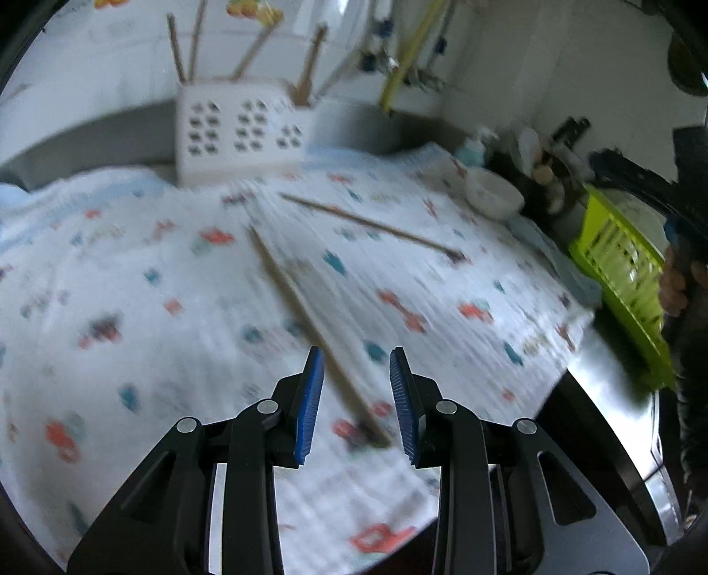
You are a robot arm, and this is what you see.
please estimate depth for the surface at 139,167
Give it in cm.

27.4

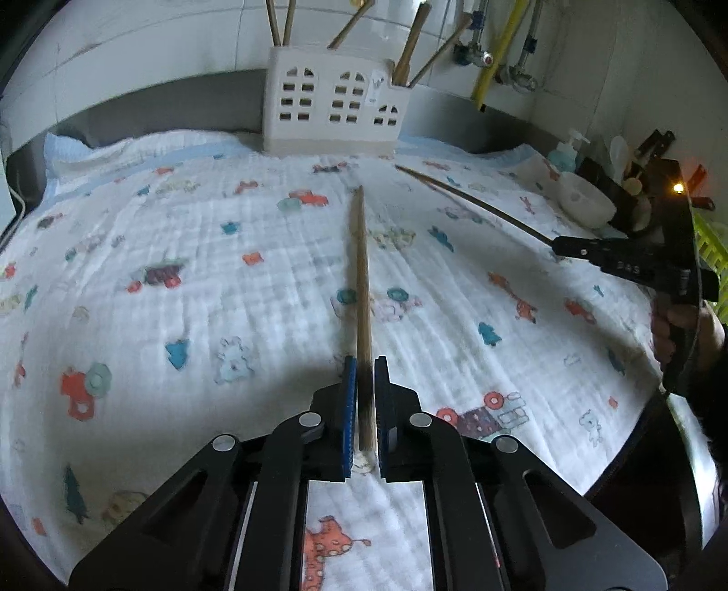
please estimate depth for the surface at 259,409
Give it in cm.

11.2

